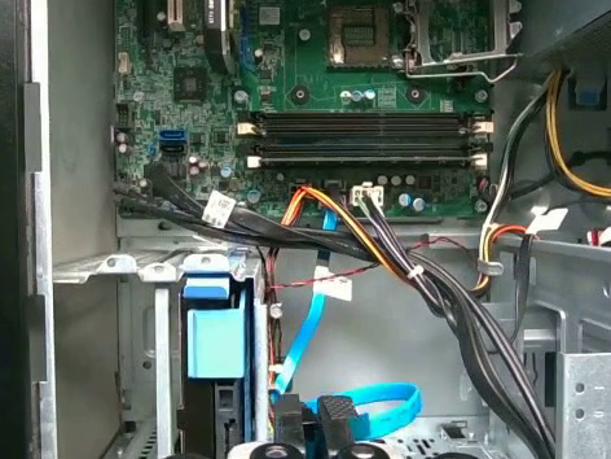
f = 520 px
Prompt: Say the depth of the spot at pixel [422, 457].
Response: In camera coordinates, the spot at pixel [422, 457] has a depth of 12.9 inches.

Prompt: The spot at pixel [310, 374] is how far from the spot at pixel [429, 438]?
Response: The straight-line distance between the spot at pixel [429, 438] and the spot at pixel [310, 374] is 3.6 inches.

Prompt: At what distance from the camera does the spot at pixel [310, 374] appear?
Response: The spot at pixel [310, 374] is at a depth of 14.2 inches.

